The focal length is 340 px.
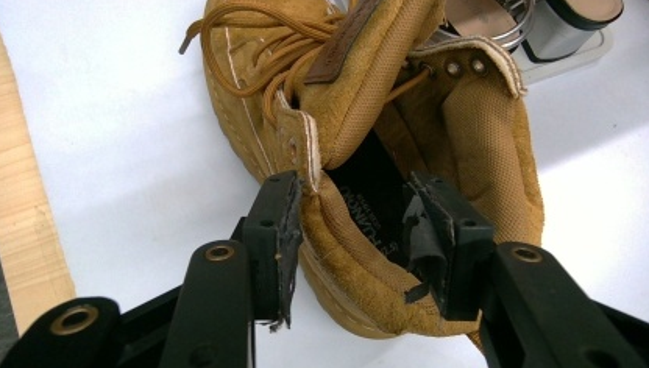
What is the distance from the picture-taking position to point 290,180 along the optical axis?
0.318 ft

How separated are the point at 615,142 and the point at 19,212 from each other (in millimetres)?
499

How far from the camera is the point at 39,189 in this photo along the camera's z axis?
25.1 centimetres

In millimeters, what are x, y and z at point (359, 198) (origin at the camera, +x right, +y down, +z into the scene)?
(22, 9, 214)

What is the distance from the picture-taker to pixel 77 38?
26.6cm

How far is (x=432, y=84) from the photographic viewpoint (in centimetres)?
16.5

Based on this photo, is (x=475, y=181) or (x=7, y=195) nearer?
(x=475, y=181)

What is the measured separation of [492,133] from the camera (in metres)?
0.131

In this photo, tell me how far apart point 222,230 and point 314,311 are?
8.8 centimetres

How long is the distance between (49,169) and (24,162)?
31 millimetres

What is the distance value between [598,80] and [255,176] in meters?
0.337

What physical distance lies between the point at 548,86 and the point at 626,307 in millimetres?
199

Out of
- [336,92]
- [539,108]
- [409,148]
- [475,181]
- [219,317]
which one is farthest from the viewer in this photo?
[539,108]

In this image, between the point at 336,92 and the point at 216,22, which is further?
the point at 216,22

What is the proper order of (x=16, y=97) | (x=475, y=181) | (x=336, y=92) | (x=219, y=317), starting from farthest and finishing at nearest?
1. (x=16, y=97)
2. (x=475, y=181)
3. (x=336, y=92)
4. (x=219, y=317)

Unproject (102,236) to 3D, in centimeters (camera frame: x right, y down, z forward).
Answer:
(-15.6, 3.7, 23.6)

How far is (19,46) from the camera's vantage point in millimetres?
260

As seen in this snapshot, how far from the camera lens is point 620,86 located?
325 mm

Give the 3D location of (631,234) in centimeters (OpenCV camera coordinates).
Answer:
(26.5, 4.4, 29.0)

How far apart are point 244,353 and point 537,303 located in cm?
4.8

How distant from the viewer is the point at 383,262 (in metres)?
0.102

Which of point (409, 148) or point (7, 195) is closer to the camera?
point (409, 148)

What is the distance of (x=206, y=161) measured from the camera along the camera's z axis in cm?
25.6
